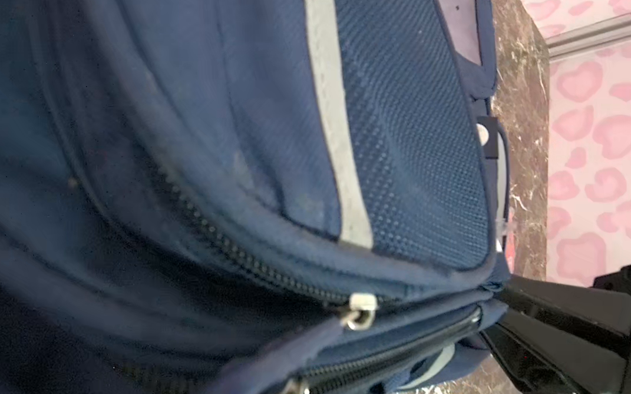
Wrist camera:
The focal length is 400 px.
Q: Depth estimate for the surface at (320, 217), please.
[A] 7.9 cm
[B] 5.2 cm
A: A
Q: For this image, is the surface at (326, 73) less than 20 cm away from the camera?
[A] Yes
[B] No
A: A
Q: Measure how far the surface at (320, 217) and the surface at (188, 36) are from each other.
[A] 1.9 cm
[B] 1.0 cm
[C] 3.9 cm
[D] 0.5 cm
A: C
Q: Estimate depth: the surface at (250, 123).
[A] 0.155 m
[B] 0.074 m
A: B
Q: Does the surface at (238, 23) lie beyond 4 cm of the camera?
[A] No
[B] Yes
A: B
